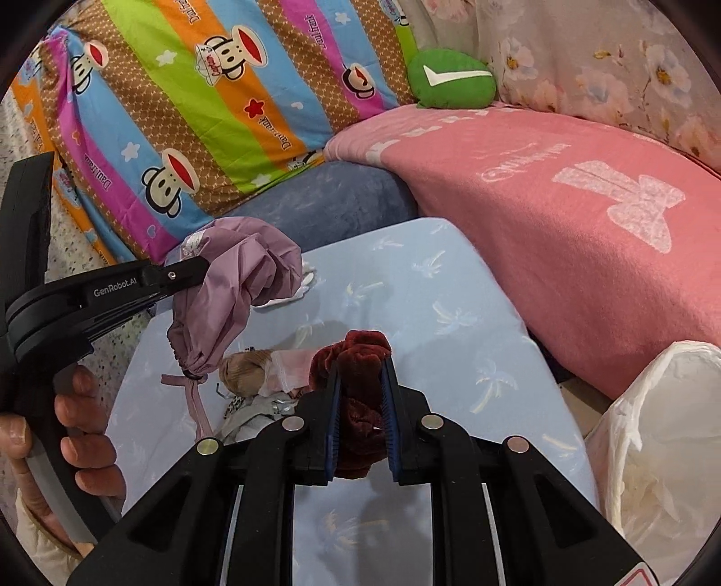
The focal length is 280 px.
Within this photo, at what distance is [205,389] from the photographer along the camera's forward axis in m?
0.306

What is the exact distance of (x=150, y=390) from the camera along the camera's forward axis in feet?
1.125

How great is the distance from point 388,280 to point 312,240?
33.8cm

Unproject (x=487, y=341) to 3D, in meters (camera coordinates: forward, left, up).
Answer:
(0.242, -0.117, -0.035)

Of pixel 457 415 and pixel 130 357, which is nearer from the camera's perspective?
pixel 457 415

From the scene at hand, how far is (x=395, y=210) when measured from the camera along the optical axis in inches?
27.00

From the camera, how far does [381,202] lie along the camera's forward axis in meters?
0.661

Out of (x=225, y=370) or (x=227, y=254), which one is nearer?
(x=227, y=254)

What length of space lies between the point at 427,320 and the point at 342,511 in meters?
0.199

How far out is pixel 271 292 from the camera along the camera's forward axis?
19.7 centimetres

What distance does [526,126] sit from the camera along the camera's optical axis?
0.533 m

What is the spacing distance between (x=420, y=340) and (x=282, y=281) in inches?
5.67

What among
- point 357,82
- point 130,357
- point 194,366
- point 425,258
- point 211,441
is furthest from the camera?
point 357,82

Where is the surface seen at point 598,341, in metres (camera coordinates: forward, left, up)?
(0.275, -0.318, -0.051)

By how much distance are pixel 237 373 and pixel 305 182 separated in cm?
73.7

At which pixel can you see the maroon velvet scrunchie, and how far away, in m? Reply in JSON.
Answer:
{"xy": [356, 361], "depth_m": 0.114}

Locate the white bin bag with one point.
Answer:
(658, 428)

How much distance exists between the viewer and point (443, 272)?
0.325m

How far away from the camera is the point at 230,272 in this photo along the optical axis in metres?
0.158
